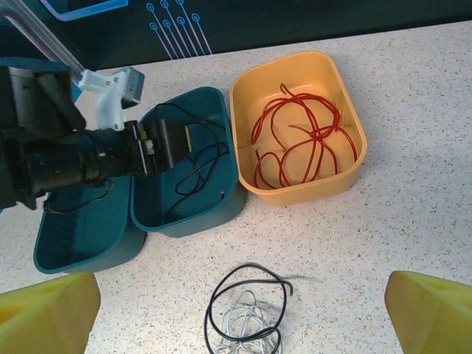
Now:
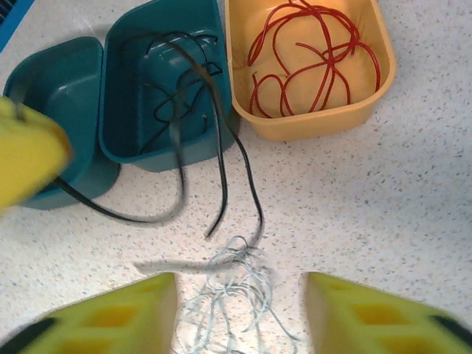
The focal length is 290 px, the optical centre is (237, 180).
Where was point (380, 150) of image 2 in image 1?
[367, 209]
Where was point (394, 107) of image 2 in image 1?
[375, 172]
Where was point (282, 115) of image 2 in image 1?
[282, 185]
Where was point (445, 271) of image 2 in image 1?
hidden
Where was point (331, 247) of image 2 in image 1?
[332, 298]
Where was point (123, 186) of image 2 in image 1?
[149, 251]
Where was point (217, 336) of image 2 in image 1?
out of view
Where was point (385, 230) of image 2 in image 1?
[377, 280]
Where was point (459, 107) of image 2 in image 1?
[429, 169]
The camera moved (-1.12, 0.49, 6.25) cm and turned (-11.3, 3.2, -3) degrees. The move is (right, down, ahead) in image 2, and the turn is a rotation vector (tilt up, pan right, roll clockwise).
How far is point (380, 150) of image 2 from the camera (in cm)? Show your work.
Match in image 1: (367, 209)
Lens distortion: small
Without the rotation = (367, 209) rotated by (11.3, -3.2, 3) degrees = (348, 158)
Disparity in x = 348 − 380 = -32 px
Pixels from centre = 348 − 237 = 111 px
Depth = (focal length × move right − pixels from centre × move ahead) ÷ disparity = (290 × (-1.12) − 111 × 6.25) ÷ (-32) = (-324.8 − 693.75) ÷ (-32) = -1018.55 ÷ (-32) = 31.8 cm
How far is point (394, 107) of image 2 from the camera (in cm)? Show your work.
Match in image 1: (375, 172)
Lens distortion: small
Without the rotation = (375, 172) rotated by (11.3, -3.2, 3) degrees = (360, 122)
Disparity in x = 360 − 394 = -34 px
Pixels from centre = 360 − 237 = 123 px
Depth = (focal length × move right − pixels from centre × move ahead) ÷ disparity = (290 × (-1.12) − 123 × 6.25) ÷ (-34) = (-324.8 − 768.75) ÷ (-34) = -1093.55 ÷ (-34) = 32.2 cm
